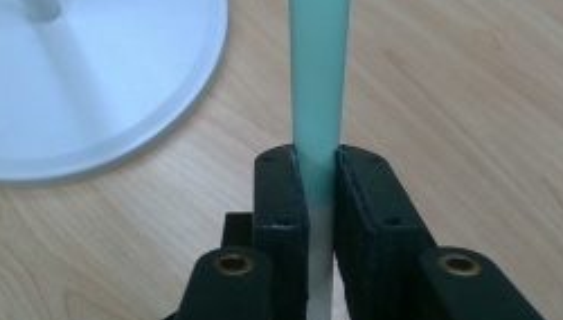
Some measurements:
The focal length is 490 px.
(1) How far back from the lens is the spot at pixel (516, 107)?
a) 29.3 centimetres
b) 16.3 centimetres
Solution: a
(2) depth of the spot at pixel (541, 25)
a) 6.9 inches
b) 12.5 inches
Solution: b
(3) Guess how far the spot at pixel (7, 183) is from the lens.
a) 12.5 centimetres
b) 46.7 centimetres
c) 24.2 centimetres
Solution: c
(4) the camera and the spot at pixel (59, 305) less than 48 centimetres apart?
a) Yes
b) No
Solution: a
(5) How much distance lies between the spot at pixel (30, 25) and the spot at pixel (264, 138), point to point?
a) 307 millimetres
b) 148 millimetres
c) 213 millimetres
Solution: b
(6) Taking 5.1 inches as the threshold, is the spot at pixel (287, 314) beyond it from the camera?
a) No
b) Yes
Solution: a
